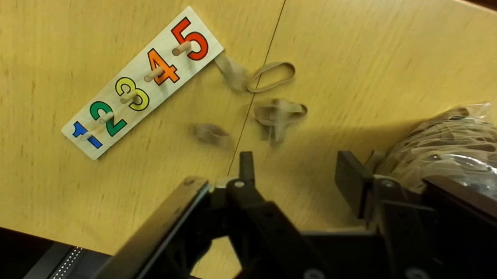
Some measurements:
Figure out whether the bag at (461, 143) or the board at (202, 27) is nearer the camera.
the bag
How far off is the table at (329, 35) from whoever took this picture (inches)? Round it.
11 inches
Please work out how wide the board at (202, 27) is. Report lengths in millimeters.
54 millimeters
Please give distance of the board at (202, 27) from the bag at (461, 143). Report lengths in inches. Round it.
10 inches
